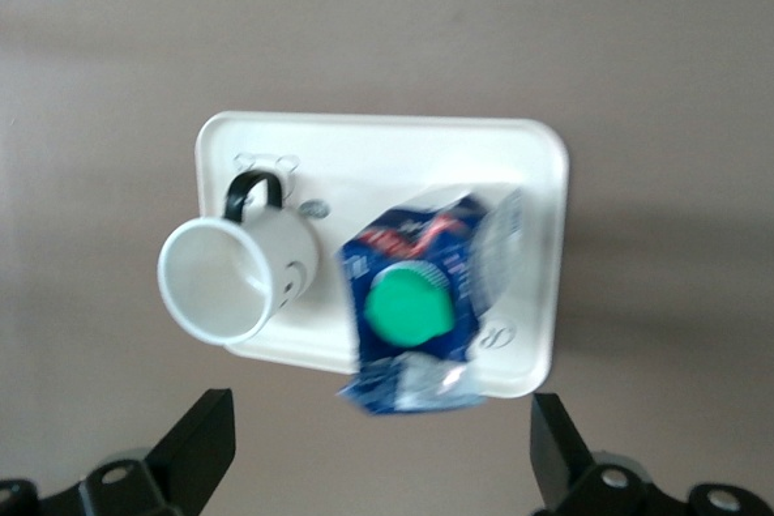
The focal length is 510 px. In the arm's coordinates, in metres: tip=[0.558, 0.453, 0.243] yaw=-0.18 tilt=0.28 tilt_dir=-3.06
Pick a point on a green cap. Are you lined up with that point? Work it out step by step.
Green cap: at (407, 307)
Where the gripper would land: (423, 346)
Gap right in the image ~ -0.006 m
Gap up in the image ~ 0.017 m
Image right, in the arm's axes = (cos(yaw), sin(yaw)) = (cos(-0.18), sin(-0.18)) = (0.984, -0.179)
Image up, in the arm's axes = (-sin(yaw), cos(yaw)) = (0.179, 0.984)
Move = gap right * image right + gap up * image up = -0.006 * (0.984, -0.179) + 0.017 * (0.179, 0.984) = (-0.003, 0.018) m
New position = tip + move = (0.558, 0.453) + (-0.003, 0.018) = (0.555, 0.471) m
Distance to move = sqrt((-0.003)**2 + 0.018**2) = 0.018 m
Lined up (within 0.02 m)? 0.018 < 0.02, so yes
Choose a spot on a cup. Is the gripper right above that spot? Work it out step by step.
Cup: at (230, 272)
Where the gripper would land: (423, 346)
Gap right in the image ~ -0.214 m
Gap up in the image ~ -0.031 m (measured parallel to the ground, though from here the point appears above the landing spot)
Image right, in the arm's axes = (cos(yaw), sin(yaw)) = (cos(-0.18), sin(-0.18)) = (0.984, -0.179)
Image up, in the arm's axes = (-sin(yaw), cos(yaw)) = (0.179, 0.984)
Move = gap right * image right + gap up * image up = -0.214 * (0.984, -0.179) + (-0.031) * (0.179, 0.984) = (-0.216, 0.008) m
New position = tip + move = (0.558, 0.453) + (-0.216, 0.008) = (0.342, 0.461) m
Distance to move = sqrt((-0.216)**2 + 0.008**2) = 0.216 m
Lined up (within 0.02 m)? 0.216 >= 0.02, so no
